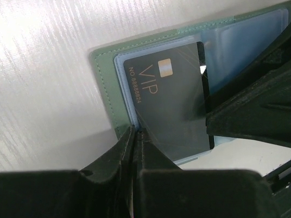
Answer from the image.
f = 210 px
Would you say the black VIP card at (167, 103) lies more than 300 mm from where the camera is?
No
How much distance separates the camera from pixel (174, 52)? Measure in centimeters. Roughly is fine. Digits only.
14
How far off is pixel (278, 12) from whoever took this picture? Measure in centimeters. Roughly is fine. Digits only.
16
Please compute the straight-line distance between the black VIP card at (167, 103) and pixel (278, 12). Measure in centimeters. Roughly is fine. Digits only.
11
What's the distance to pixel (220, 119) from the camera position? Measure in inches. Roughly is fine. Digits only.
5
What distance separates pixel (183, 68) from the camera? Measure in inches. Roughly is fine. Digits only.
6
